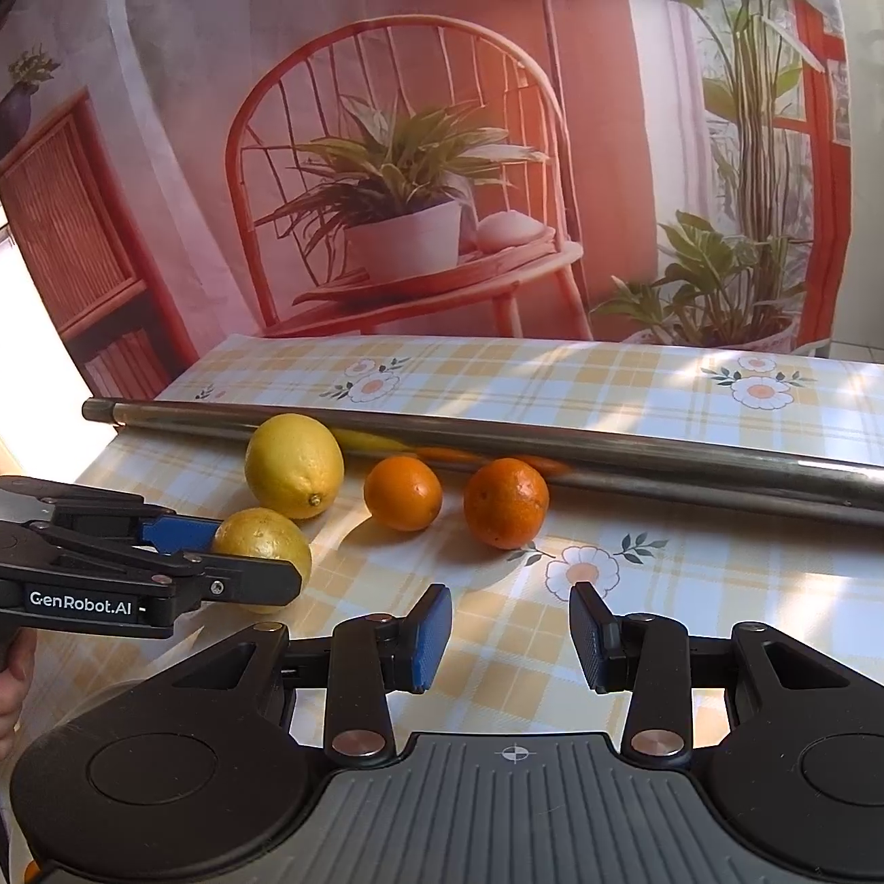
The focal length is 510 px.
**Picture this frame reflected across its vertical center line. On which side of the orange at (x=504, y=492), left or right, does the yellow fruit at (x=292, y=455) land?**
Right

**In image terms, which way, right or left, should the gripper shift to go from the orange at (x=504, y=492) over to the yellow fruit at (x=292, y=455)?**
Left

